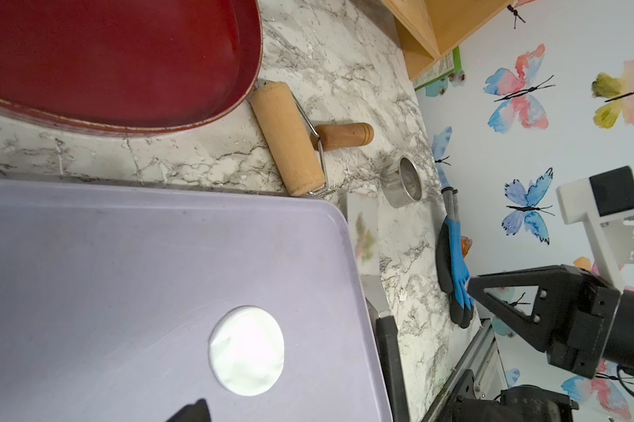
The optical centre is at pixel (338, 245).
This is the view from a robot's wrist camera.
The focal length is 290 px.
With x right, y down, z forward as the camera axes, give the position of the dough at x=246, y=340 relative to the gripper's fingertips in inches.
(-3.0, 0.5, 5.3)
Give the 3D coordinates of the wooden roller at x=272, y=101 relative to the camera origin, in inches, with the axis convention x right, y down, z forward.
(-2.6, -5.2, 10.6)
